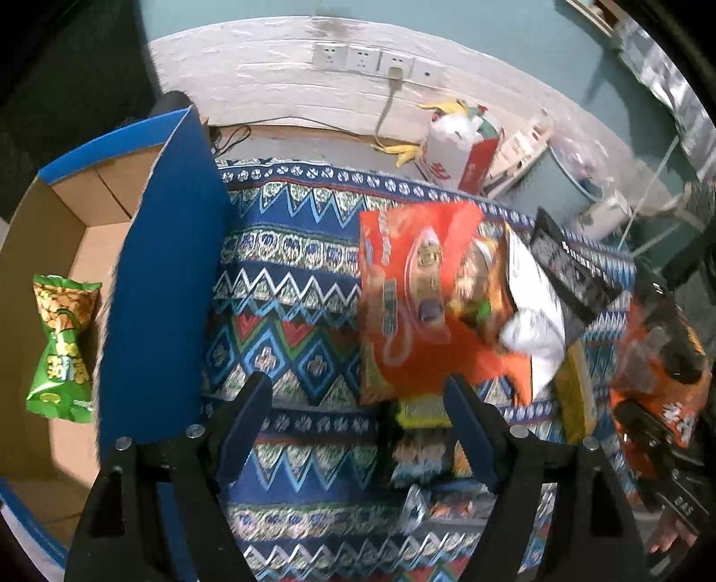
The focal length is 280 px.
(1) Estimate the camera's range to the surface at (328, 221).
Solution: About 0.222 metres.
(2) Of the surface at (343, 503) and the surface at (350, 198), which lies nearer to the camera?
Solution: The surface at (343, 503).
(3) Guess how far the surface at (331, 501) is from the lens.
Solution: About 0.159 metres.
